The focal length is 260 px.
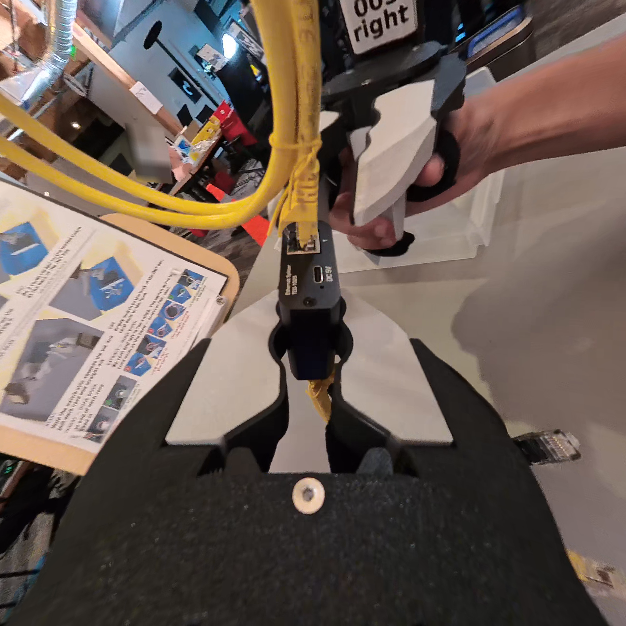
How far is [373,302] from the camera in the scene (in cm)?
38.0

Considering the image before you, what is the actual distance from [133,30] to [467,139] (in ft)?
24.13

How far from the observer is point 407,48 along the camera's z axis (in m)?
0.16

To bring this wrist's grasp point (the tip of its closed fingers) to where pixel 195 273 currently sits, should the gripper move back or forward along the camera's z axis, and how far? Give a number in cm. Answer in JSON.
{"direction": "forward", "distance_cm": 27.5}

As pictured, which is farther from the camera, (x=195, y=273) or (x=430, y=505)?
(x=195, y=273)

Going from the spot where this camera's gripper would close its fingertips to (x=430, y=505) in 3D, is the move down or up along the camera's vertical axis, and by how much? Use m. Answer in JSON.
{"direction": "down", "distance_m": 0.045}

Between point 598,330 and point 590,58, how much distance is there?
0.19 m

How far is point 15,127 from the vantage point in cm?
418.3

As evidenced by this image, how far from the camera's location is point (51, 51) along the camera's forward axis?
3849 mm

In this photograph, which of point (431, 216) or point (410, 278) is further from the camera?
point (410, 278)

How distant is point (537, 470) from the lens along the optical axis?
196 mm

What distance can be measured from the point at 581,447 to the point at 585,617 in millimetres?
218

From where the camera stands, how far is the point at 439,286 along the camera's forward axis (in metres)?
0.32

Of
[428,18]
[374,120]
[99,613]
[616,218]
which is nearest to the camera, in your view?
[99,613]

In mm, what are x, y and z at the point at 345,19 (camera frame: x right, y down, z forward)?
(19, -176, 158)

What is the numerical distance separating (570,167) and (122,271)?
0.58 metres

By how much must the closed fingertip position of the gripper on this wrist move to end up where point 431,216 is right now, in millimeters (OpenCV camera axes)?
(133, -98, 148)

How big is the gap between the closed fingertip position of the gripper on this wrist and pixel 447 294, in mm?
233

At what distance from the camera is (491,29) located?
108.5 centimetres

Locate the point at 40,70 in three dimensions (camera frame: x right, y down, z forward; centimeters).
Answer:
(-406.4, -361.7, 391.3)

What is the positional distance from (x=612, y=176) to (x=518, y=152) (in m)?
0.16

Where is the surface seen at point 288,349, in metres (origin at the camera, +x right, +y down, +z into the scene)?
(-0.010, 0.015, 0.109)

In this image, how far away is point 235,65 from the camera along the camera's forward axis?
84.12 inches

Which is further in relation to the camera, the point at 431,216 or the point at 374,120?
the point at 431,216

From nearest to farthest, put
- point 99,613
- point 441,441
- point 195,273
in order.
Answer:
1. point 99,613
2. point 441,441
3. point 195,273

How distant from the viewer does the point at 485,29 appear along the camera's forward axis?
3.638 ft

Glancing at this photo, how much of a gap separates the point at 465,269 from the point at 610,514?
23.2 cm
